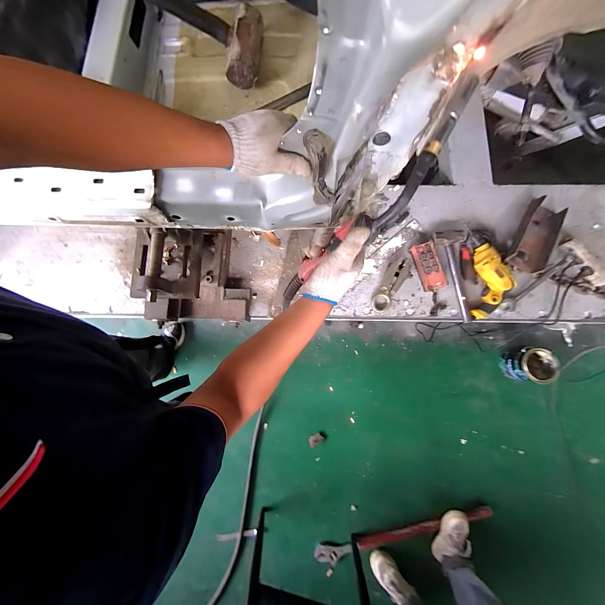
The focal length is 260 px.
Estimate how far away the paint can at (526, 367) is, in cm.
128.7
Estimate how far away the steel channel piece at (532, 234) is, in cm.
87.5
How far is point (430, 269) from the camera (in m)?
0.854
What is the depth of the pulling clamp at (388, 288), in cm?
86.5
